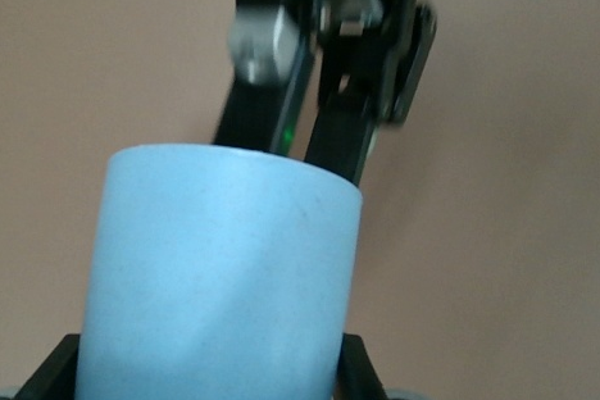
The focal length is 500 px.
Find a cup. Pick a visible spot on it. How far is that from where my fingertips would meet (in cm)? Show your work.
Where the fingertips would meet: at (211, 371), depth ≈ 16.4 cm
Cup: at (226, 251), depth ≈ 12.8 cm
Ahead = object depth − fingertip depth = 12.8 − 16.4 = -3.6 cm
Right of the fingertips ≈ 0.6 cm
Down from the fingertips ≈ -4.5 cm
Distance = √(ahead² + right² + down²) = √((-3.6)² + 0.6² + (-4.5)²) = 5.8 cm
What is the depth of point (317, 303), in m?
0.14
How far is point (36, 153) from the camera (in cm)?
50.5
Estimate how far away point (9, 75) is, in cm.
51.4
